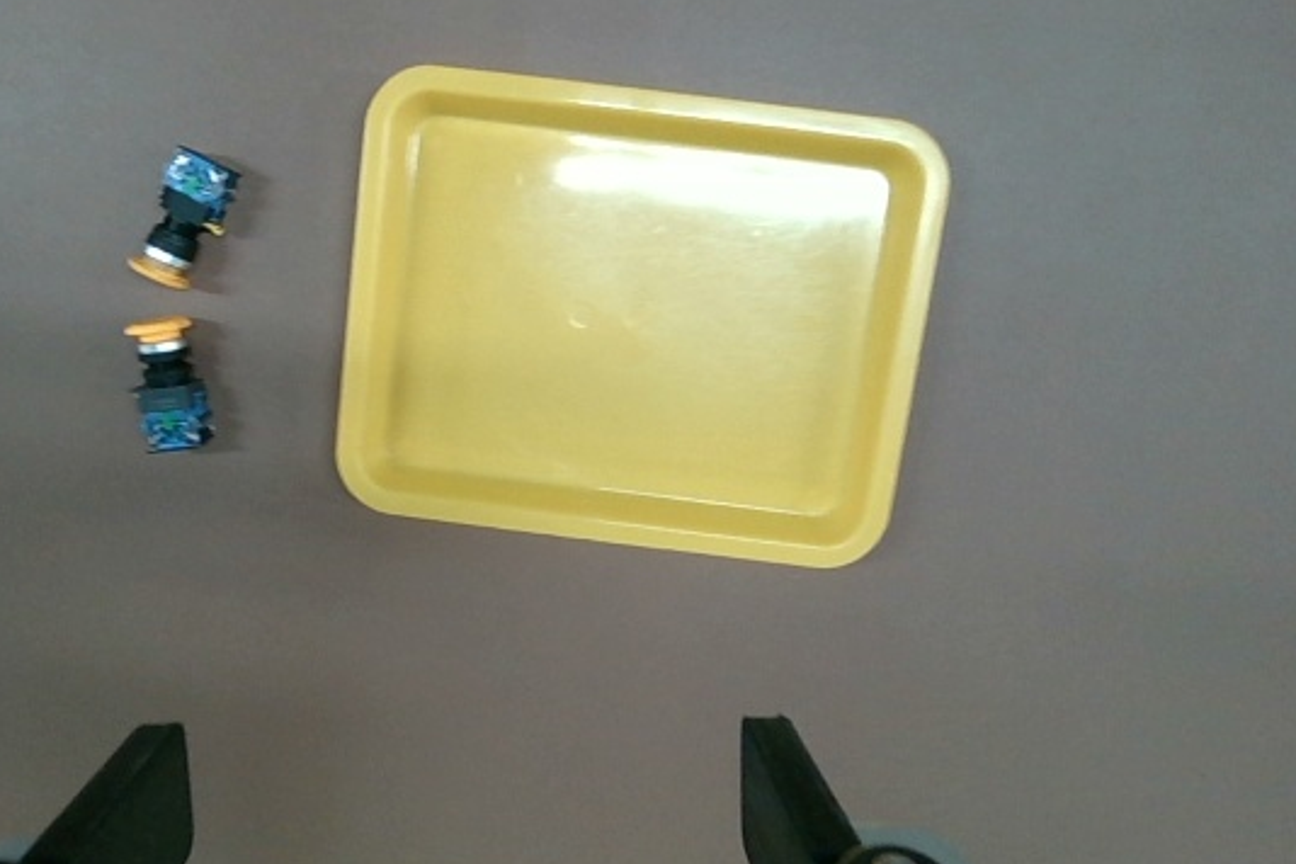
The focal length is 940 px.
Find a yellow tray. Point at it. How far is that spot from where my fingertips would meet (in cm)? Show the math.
Where the fingertips would meet: at (465, 734), depth: about 16.4 cm
Yellow tray: at (637, 304), depth: about 57.1 cm
Ahead = object depth - fingertip depth = 57.1 - 16.4 = 40.7 cm
Right of the fingertips: about 7.7 cm
Down from the fingertips: about -11.3 cm
Straight-line distance = sqrt(ahead^2 + right^2 + down^2) = sqrt(40.7^2 + 7.7^2 + (-11.3)^2) = 42.9 cm
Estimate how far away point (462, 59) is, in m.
0.555
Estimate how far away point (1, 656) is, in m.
0.626
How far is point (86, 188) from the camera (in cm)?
58.1
